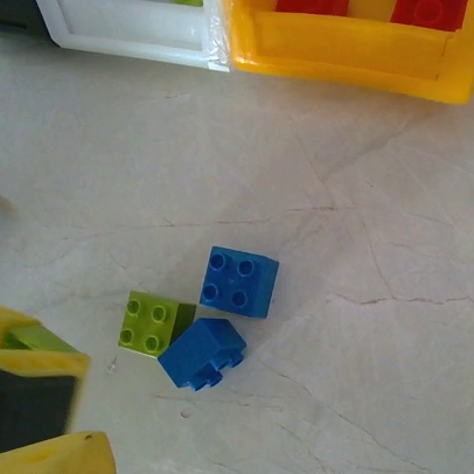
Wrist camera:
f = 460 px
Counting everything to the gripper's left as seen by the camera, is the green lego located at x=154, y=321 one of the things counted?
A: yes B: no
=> A: yes
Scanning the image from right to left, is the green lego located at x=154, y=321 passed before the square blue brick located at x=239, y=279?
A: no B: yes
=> A: no
